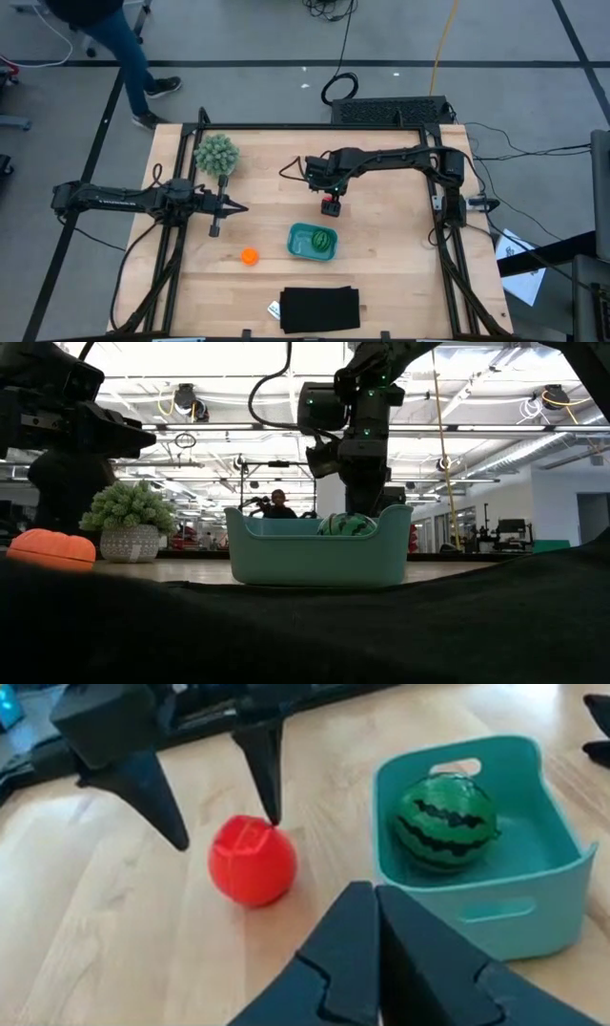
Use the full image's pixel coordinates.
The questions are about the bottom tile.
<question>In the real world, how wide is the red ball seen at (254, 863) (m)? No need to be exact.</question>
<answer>0.06</answer>
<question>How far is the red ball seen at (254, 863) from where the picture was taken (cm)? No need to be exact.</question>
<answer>36</answer>
